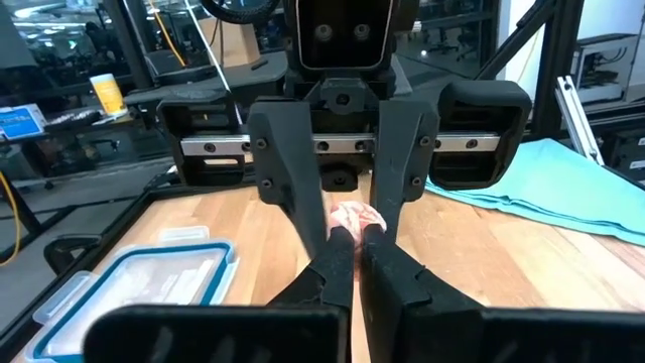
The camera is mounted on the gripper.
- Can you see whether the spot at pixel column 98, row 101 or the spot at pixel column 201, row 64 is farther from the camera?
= spot at pixel column 98, row 101
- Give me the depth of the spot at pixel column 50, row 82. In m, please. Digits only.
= 2.94
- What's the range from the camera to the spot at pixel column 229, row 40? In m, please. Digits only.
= 1.06
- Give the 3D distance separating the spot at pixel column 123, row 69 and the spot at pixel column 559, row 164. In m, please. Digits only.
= 3.55
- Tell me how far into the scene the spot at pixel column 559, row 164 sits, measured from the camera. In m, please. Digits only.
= 0.47
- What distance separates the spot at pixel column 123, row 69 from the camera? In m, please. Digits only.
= 3.02
